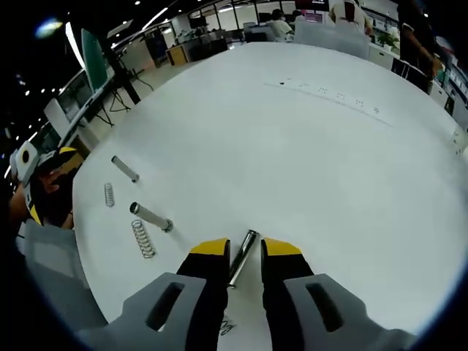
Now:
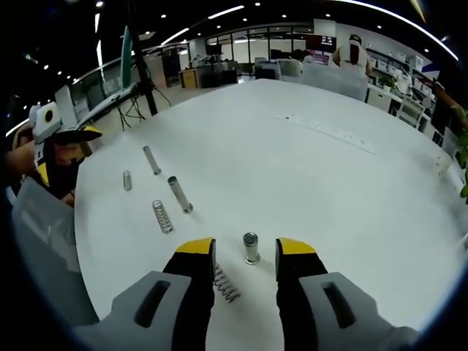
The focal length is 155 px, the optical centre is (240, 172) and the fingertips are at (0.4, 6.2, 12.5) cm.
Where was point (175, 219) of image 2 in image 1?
[155, 240]
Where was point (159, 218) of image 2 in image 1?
[140, 240]
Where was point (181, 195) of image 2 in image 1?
[154, 218]
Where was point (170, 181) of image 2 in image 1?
[133, 209]
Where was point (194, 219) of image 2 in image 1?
[175, 238]
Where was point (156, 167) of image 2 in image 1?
[133, 174]
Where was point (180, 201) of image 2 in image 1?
[155, 223]
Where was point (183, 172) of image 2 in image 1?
[161, 175]
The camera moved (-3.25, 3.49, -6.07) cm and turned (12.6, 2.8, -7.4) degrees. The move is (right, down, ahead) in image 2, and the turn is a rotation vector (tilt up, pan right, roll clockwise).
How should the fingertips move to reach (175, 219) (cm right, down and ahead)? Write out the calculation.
In image 1: (155, 240)
Lens distortion: too large to triangulate
Depth ≈ 19.1 cm
Right of the camera ≈ -8.9 cm
Down from the camera ≈ 6.5 cm
From the fingertips = (right, down, depth) − fingertips = (-8.9, 6.5, 19.1) − (0.4, 6.2, 12.5) = (-9.3, 0.3, 6.6) cm
Between the fingers? no
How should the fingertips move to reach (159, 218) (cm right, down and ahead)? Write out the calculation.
In image 1: (140, 240)
Lens distortion: too large to triangulate
Depth ≈ 18.8 cm
Right of the camera ≈ -11.3 cm
Down from the camera ≈ 6.4 cm
From the fingertips = (right, down, depth) − fingertips = (-11.3, 6.4, 18.8) − (0.4, 6.2, 12.5) = (-11.7, 0.2, 6.3) cm
Between the fingers? no
